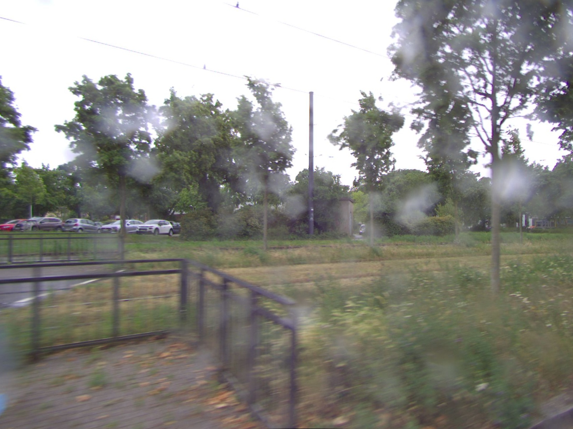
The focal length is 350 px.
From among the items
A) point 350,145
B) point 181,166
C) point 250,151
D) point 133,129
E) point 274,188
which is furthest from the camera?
point 133,129

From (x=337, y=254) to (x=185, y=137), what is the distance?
58.8 ft

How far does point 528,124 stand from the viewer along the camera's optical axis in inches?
189

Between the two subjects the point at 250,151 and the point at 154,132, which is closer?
the point at 250,151

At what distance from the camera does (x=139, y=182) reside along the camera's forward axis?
24.0 meters

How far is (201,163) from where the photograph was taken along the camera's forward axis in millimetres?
23804

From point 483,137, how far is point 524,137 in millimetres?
571

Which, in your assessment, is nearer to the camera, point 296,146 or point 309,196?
point 296,146

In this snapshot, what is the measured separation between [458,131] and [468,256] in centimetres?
998

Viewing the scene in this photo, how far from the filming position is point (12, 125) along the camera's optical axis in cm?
2149

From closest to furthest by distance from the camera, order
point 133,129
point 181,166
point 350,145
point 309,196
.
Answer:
point 350,145, point 181,166, point 133,129, point 309,196

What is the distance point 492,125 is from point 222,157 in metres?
21.4

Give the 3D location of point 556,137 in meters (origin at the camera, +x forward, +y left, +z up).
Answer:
(8.84, -7.10, 1.94)

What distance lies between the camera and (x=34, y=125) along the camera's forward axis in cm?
2218

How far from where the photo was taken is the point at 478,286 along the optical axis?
599 centimetres

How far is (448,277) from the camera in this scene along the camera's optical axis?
609 centimetres

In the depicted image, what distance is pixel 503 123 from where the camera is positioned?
517cm

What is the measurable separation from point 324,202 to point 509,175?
13.1m

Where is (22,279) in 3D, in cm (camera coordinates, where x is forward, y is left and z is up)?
(850, 605, -145)

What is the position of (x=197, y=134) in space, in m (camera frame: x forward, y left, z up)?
(25.95, 6.41, 5.54)

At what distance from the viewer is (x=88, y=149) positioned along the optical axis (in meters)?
21.2

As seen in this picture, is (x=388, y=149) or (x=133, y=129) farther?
(x=133, y=129)

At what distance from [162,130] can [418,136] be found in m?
21.1
